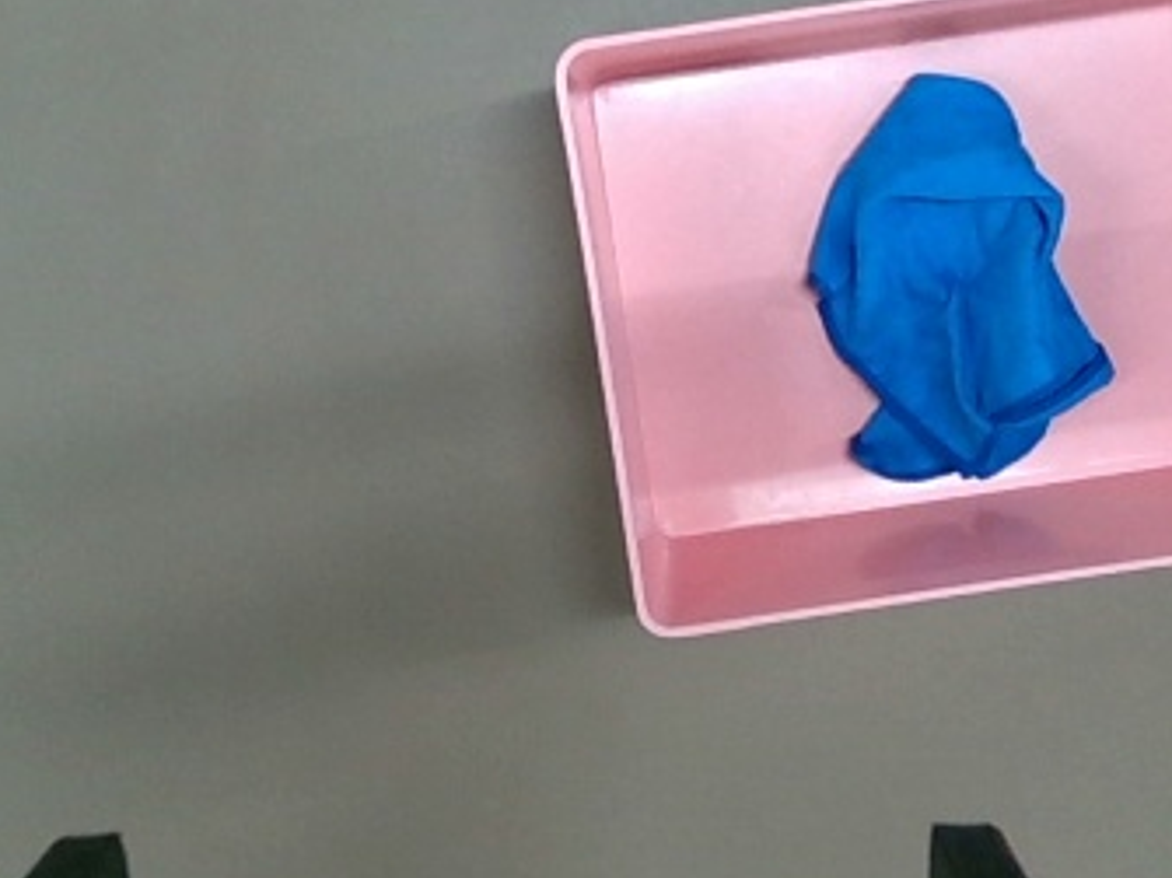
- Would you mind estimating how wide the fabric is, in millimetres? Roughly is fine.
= 105
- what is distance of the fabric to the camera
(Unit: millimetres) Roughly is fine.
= 608
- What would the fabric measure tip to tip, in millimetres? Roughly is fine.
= 170
